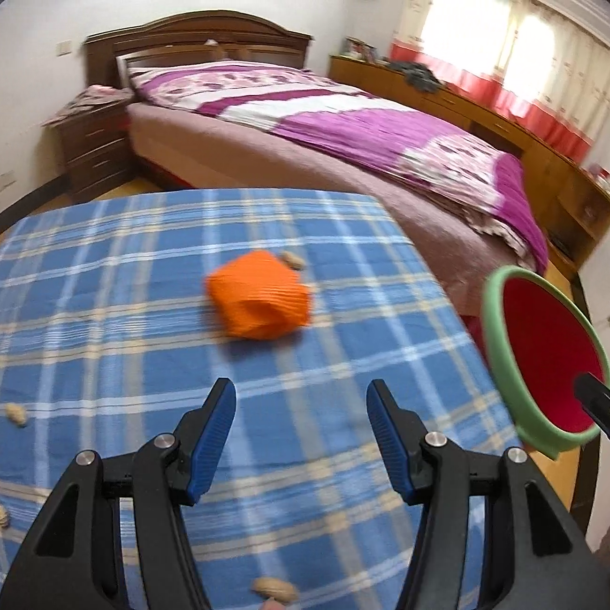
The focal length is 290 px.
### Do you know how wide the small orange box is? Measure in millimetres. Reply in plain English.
The breadth of the small orange box is about 65mm.

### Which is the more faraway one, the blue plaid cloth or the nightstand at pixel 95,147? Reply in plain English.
As for the blue plaid cloth and the nightstand at pixel 95,147, the farther away is the nightstand.

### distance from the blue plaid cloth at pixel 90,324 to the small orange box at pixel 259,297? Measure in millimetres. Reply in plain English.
A string stretched from the blue plaid cloth at pixel 90,324 to the small orange box at pixel 259,297 would measure 152mm.

